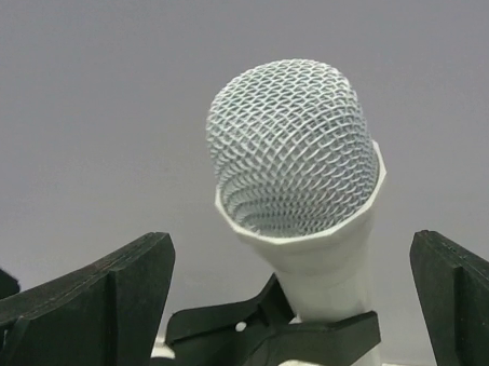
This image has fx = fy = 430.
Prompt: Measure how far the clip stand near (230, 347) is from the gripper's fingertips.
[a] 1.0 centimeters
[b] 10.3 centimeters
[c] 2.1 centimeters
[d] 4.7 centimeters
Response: d

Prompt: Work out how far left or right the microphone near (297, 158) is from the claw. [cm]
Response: right 0.3 centimeters

